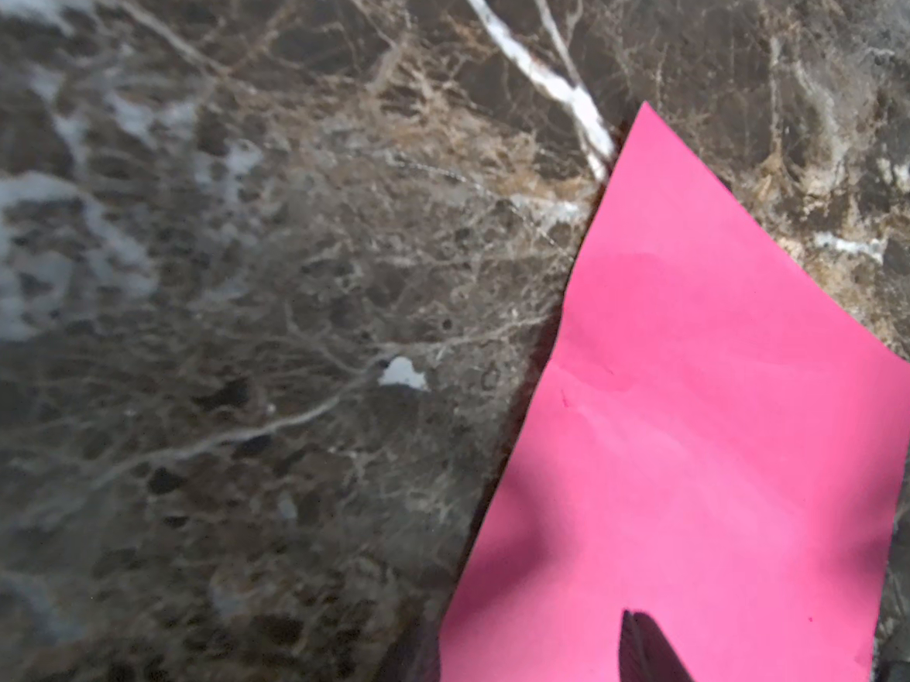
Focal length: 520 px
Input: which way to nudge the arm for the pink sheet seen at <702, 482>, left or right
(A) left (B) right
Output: B
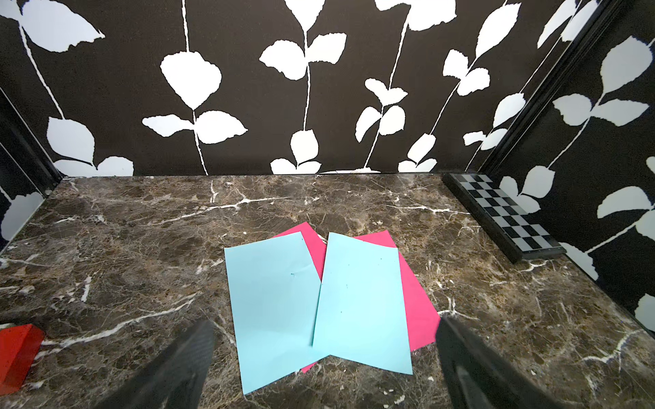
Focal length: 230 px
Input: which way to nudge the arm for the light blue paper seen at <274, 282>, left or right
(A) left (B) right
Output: A
